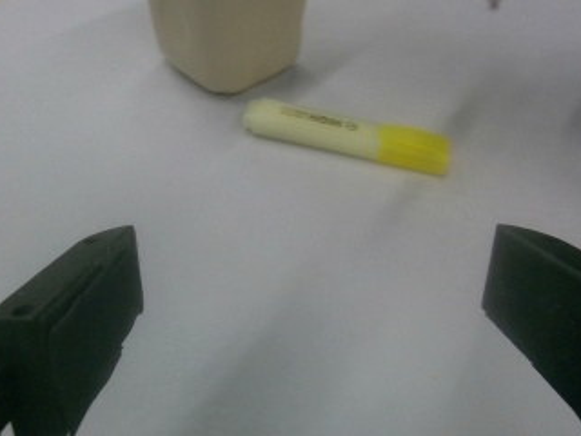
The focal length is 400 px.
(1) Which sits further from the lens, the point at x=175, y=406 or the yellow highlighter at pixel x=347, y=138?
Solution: The yellow highlighter at pixel x=347, y=138
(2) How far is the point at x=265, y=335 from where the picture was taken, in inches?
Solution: About 6.5 in
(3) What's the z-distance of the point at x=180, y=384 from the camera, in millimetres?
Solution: About 151 mm
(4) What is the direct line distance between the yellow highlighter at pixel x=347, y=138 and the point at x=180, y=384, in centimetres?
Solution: About 15.4 cm
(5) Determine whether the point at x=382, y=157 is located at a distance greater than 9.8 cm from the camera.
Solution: Yes
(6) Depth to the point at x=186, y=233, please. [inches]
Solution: About 7.6 in
